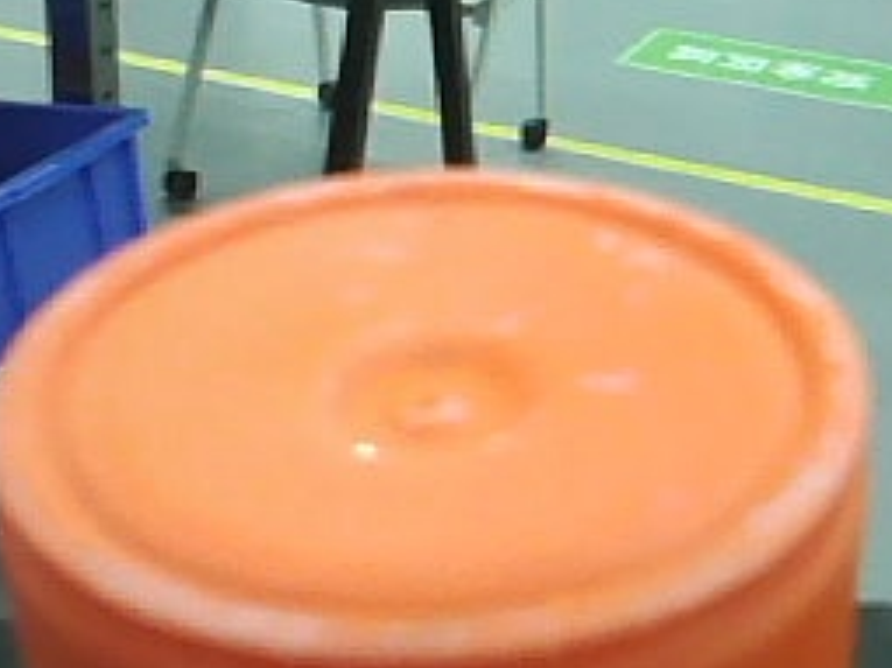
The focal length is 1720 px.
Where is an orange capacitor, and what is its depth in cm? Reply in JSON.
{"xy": [428, 631], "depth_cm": 7.1}
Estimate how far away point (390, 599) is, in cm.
7.2
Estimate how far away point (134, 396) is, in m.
0.085
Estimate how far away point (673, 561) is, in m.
0.074
